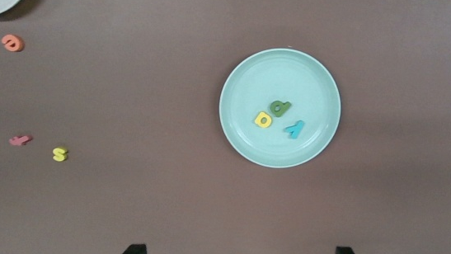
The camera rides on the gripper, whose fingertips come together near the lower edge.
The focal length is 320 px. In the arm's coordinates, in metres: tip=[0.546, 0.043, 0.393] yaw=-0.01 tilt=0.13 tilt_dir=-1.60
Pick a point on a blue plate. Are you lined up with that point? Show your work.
Blue plate: pixel (278, 135)
Where the gripper would land: (256, 115)
Offset right in the picture ≈ 0.036 m
Offset up in the picture ≈ -0.036 m
Picture right, in the arm's axes = (cos(yaw), sin(yaw)) = (cos(-0.01), sin(-0.01)) = (1.000, -0.010)
Picture up, in the arm's axes = (-sin(yaw), cos(yaw)) = (0.010, 1.000)
Move = offset right * picture right + offset up * picture up = 0.036 * (1.000, -0.010) + (-0.036) * (0.010, 1.000) = (0.036, -0.036) m
New position = tip + move = (0.546, 0.043) + (0.036, -0.036) = (0.582, 0.007) m
Length of the move = sqrt(0.036^2 + (-0.036)^2) = 0.051 m
Lined up (within 0.02 m)? 0.051 >= 0.02, so no
